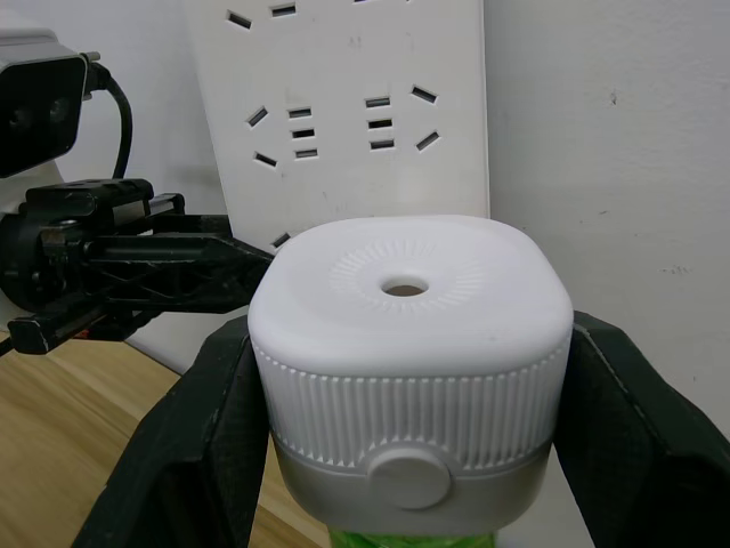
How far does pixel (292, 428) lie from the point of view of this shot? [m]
roughly 0.073 m
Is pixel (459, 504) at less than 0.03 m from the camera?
nope
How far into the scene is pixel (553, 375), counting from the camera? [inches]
roughly 2.7 in
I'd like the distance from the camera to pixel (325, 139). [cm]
roughly 12.6 cm
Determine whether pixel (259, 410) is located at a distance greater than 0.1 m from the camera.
nope
